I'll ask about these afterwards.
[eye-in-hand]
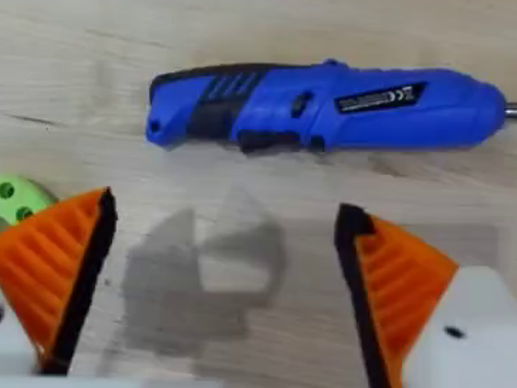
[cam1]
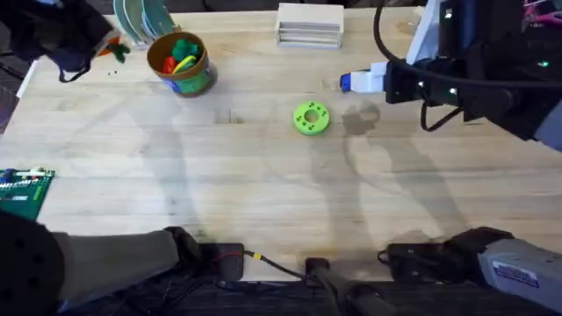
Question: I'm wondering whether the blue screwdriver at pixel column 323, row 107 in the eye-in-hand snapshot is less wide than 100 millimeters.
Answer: Yes.

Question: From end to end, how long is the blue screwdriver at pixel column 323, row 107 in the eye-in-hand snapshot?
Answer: Around 197 millimeters.

